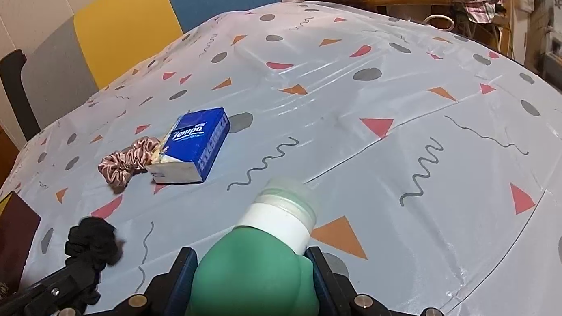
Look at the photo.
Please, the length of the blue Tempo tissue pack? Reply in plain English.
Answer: 8.3 centimetres end to end.
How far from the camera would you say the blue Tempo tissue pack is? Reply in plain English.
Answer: Looks like 18.8 centimetres.
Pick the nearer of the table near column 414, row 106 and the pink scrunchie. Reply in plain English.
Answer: The table, it seems.
